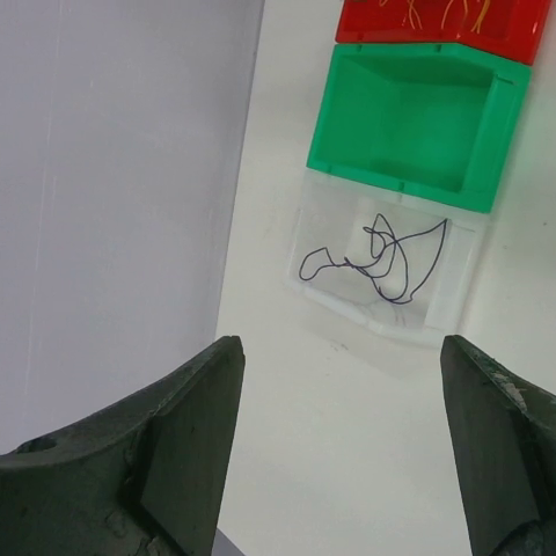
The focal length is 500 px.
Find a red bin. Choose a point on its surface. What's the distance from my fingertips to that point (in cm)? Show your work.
Where the fingertips would meet: at (340, 342), depth ≈ 14.9 cm
Red bin: at (497, 26), depth ≈ 39.3 cm
Forward = object depth - fingertip depth = 39.3 - 14.9 = 24.4 cm
Right of the fingertips ≈ 12.1 cm
Down from the fingertips ≈ -21.9 cm
Straight-line distance = sqrt(forward^2 + right^2 + down^2) = sqrt(24.4^2 + 12.1^2 + (-21.9)^2) = 34.9 cm
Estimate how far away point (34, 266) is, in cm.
57.6
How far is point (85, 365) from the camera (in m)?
0.637
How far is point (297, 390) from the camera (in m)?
0.614
